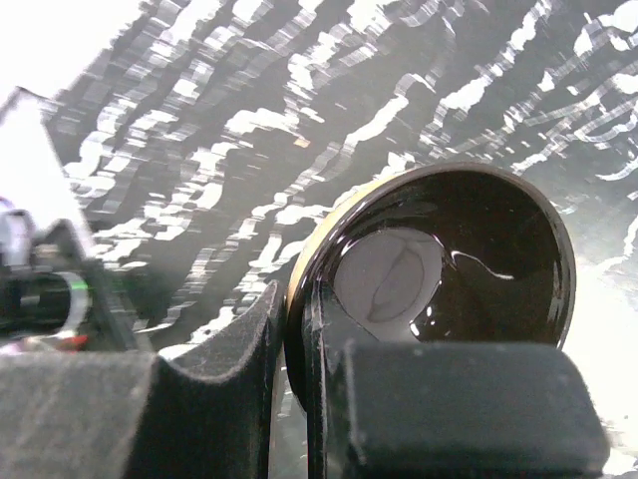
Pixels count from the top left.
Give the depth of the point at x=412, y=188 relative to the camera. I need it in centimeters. 15.2
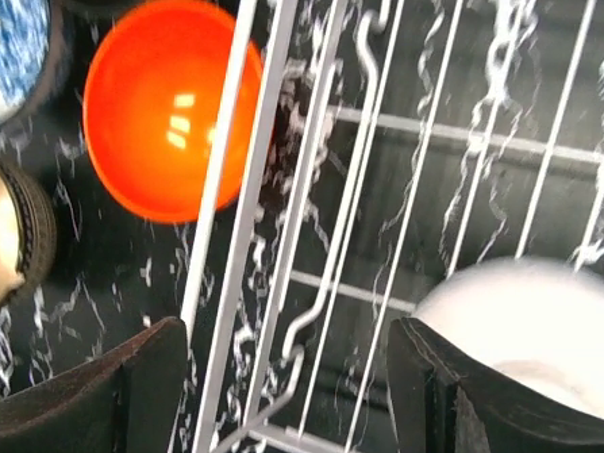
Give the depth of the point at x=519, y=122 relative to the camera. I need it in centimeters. 27.5
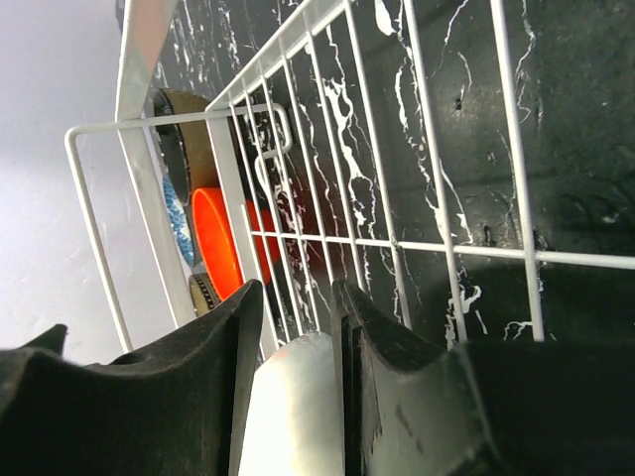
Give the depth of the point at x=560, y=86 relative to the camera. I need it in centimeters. 12.0
